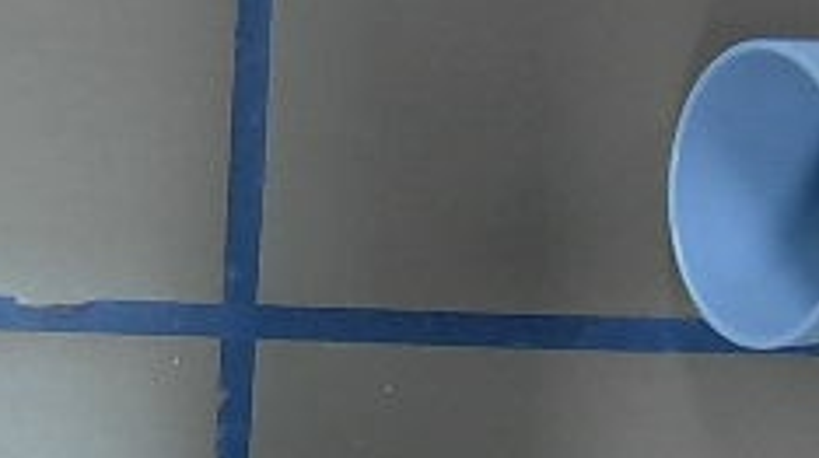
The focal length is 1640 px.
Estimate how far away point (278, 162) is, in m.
0.457
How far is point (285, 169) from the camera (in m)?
0.457
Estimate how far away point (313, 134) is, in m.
0.455
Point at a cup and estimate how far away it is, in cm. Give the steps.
Pixel: (796, 194)
Edge pixels: (769, 348), (816, 40)
Span in the image = √((816 − 769)² + (348 − 40)²) = 312 px
Actual span ≈ 7.5 cm
Distance from the camera = focal length × actual span ÷ span in the image = 1640 × 7.5 ÷ 312 = 39.4 cm
